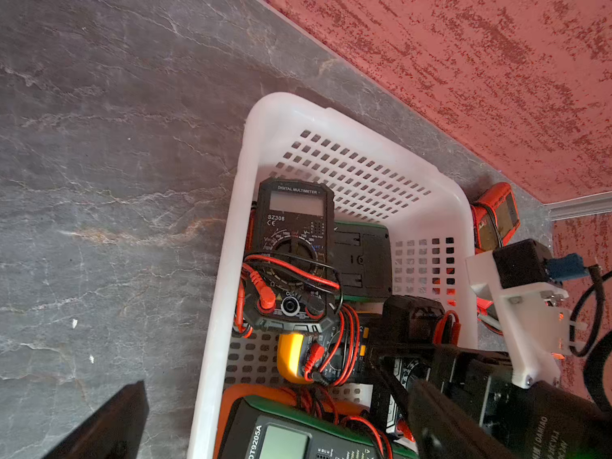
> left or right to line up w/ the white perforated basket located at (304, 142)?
right
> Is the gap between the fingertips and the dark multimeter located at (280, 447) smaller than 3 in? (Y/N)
N
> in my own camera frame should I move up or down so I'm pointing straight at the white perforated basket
up
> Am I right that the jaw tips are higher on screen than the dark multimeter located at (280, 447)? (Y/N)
Y
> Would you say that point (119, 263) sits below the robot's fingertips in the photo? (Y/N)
N
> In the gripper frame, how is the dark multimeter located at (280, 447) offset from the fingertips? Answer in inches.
right: 0.1 in / down: 4.5 in / forward: 1.8 in
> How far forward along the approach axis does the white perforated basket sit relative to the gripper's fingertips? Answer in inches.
around 7.0 in
